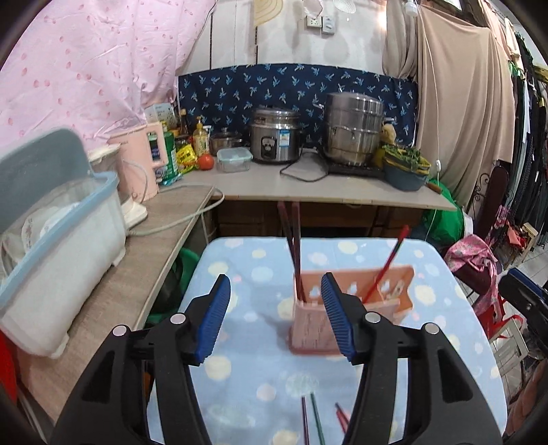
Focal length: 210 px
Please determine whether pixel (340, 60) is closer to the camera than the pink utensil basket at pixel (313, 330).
no

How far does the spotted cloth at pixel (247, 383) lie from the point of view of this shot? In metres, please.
Close to 0.255 m.

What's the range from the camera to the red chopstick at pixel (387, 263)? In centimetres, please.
Roughly 26.4 cm from the viewpoint.

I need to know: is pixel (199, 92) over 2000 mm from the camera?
no

